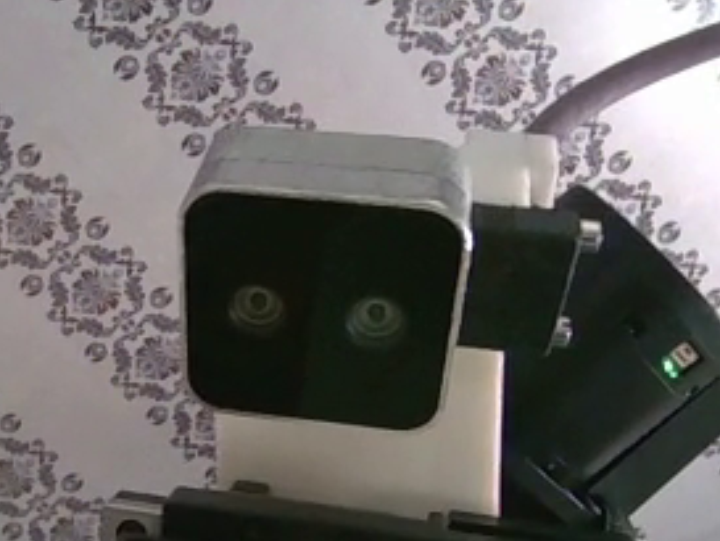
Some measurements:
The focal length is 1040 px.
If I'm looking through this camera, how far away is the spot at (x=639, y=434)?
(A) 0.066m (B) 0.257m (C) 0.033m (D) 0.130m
(B)
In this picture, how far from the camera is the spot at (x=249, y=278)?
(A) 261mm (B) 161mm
(B)
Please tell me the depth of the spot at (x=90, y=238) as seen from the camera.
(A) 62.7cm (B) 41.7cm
(A)
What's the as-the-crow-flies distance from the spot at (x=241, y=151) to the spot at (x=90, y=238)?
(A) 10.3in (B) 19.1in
(B)
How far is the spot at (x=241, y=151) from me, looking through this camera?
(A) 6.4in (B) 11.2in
(A)
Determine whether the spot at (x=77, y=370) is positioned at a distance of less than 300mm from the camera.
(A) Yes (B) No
(B)
